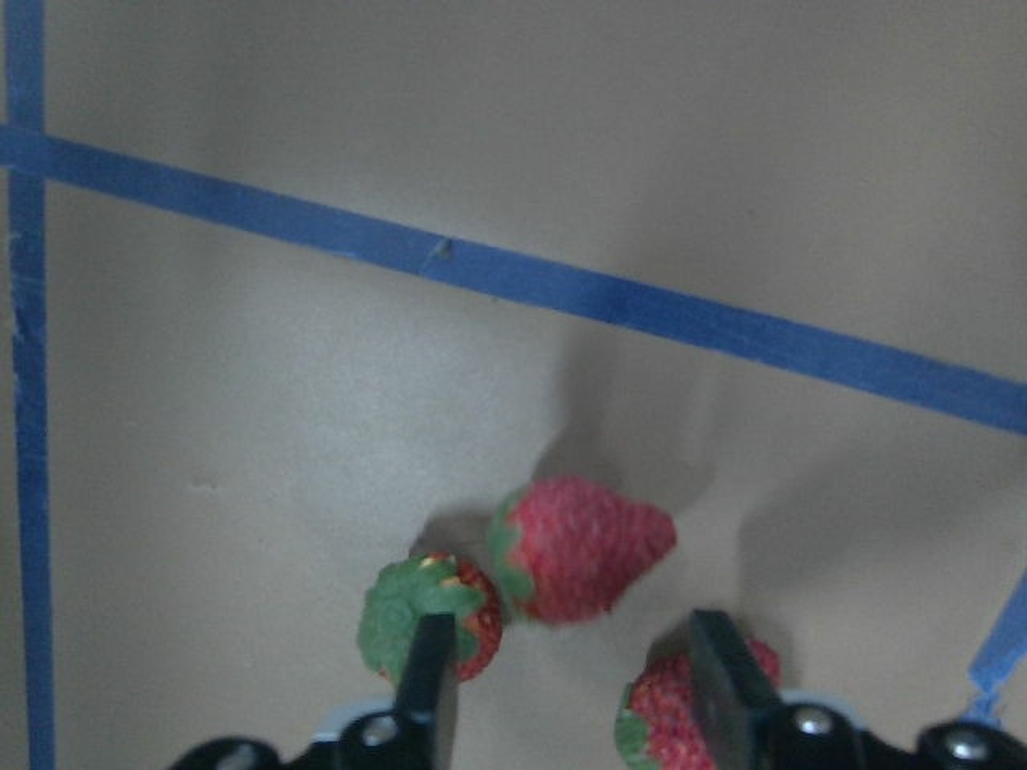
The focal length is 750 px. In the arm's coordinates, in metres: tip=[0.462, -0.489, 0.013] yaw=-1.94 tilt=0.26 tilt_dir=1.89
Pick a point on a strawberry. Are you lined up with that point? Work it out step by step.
Strawberry: pixel (568, 544)
Spot straight below the gripper: (582, 610)
Error right in the picture ≈ -0.001 m
Error up in the picture ≈ 0.025 m
Picture right, in the arm's axes = (cos(yaw), sin(yaw)) = (cos(-1.94), sin(-1.94)) = (-0.361, -0.933)
Picture up, in the arm's axes = (-sin(yaw), cos(yaw)) = (0.933, -0.361)
Move = error right * picture right + error up * picture up = -0.001 * (-0.361, -0.933) + 0.025 * (0.933, -0.361) = (0.024, -0.008) m
Target = tip + move = (0.462, -0.489) + (0.024, -0.008) = (0.486, -0.497) m
Distance to move = sqrt(0.024^2 + (-0.008)^2) = 0.025 m
Lined up (within 0.02 m)? 0.025 >= 0.02, so no
